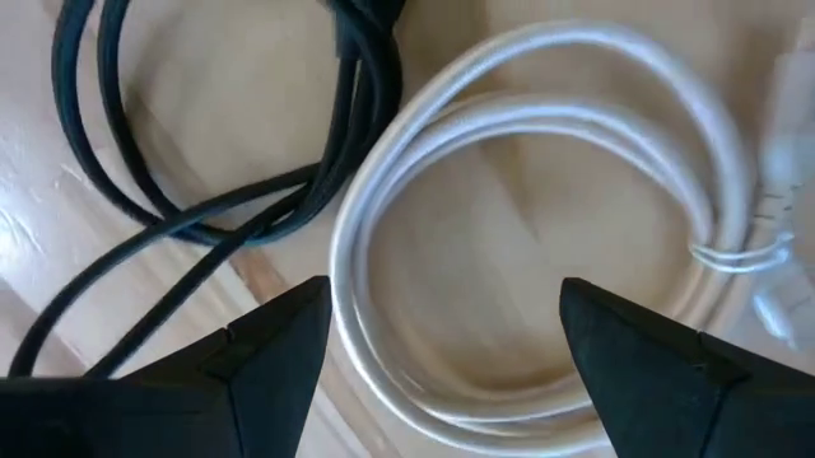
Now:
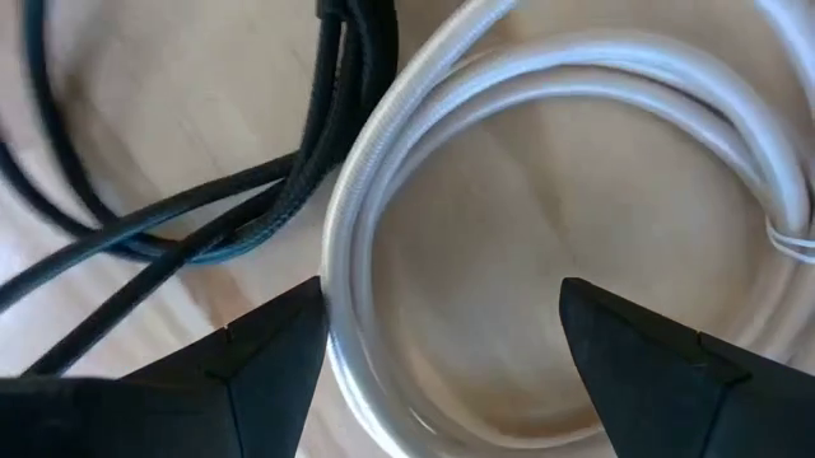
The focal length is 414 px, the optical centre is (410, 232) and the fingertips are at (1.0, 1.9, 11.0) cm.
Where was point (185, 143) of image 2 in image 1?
[228, 148]
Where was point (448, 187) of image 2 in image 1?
[440, 193]
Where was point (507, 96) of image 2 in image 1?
[491, 130]
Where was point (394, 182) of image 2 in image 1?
[396, 192]
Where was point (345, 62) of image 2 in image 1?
[359, 95]
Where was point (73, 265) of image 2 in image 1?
[146, 248]
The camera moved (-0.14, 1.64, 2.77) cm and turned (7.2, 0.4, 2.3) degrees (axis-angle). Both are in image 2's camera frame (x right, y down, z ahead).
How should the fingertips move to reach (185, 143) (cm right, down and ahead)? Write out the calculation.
In image 1: (228, 148)
Lens distortion: small
Corrected for the turn = (228, 148) rotated by (-7.2, -0.4, -2.3) degrees = (225, 208)
Parallax in y = 208 − 143 = 65 px
Pixels from centre = 208 − 232 = -24 px
Depth = (focal length × move down − pixels from centre × move ahead) ÷ parallax = (414 × 1.64 − (-24) × 2.77) ÷ 65 = (678.96 − (-66.48)) ÷ 65 = 745.44 ÷ 65 = 11.5 cm
Right of the camera = (x − centre x) × depth ÷ focal length = (185 − 410) × 11.5 ÷ 414 = -6.2 cm
Down from the camera = (y − centre y) × depth ÷ focal length = (143 − 232) × 11.5 ÷ 414 = -2.5 cm
From the fingertips = (right, down, depth) − fingertips = (-6.2, -2.5, 11.5) − (1.0, 1.9, 11.0) = (-7.2, -4.4, 0.5) cm
If I closed now, would that point be between the fingertips? no
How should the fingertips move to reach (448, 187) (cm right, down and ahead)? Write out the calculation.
In image 1: (440, 193)
Lens distortion: small
Corrected for the turn = (440, 193) rotated by (-7.2, -0.4, -2.3) degrees = (436, 244)
Parallax in y = 244 − 187 = 57 px
Pixels from centre = 244 − 232 = 12 px
Depth = (focal length × move down − pixels from centre × move ahead) ÷ parallax = (414 × 1.64 − 12 × 2.77) ÷ 57 = (678.96 − 33.24) ÷ 57 = 645.72 ÷ 57 = 11.3 cm
Right of the camera = (x − centre x) × depth ÷ focal length = (448 − 410) × 11.3 ÷ 414 = 1.0 cm
Down from the camera = (y − centre y) × depth ÷ focal length = (187 − 232) × 11.3 ÷ 414 = -1.2 cm
From the fingertips = (right, down, depth) − fingertips = (1.0, -1.2, 11.3) − (1.0, 1.9, 11.0) = (0.0, -3.1, 0.3) cm
If I closed now, would that point be between the fingertips? no
